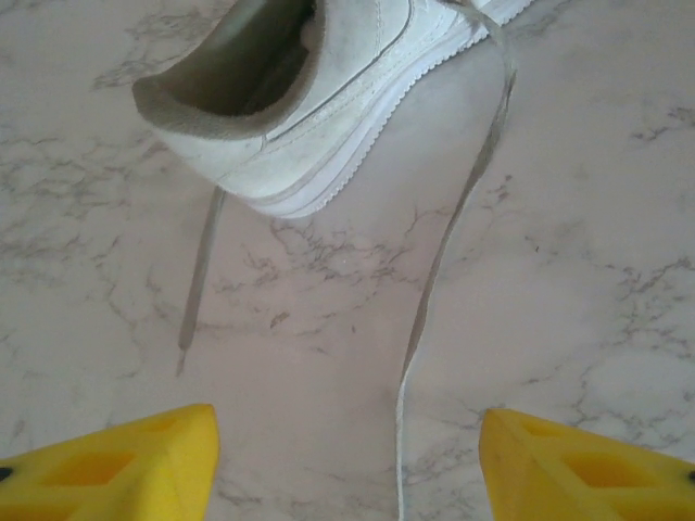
Q: So how far away from us is point (541,466) in this picture?
A. 0.067 m B. 0.048 m
A: A
Q: Estimate the camera's range to point (667,185).
A. 0.213 m B. 0.799 m C. 1.550 m D. 0.412 m
A: A
Q: Is point (210,478) nearer the camera than point (364,129), or is it the reverse?
A. point (364,129) B. point (210,478)
A: B
Q: Tell me how far into the scene point (336,186) sits, measured from the camera.
A. 0.378 m B. 0.259 m
A: B
Q: Please report the distance between the lens and point (689,225).
A. 0.207 m B. 1.649 m C. 0.413 m D. 0.826 m
A: A
Q: the depth at point (678,131)?
A. 0.215 m B. 0.100 m C. 0.047 m D. 0.461 m
A: A
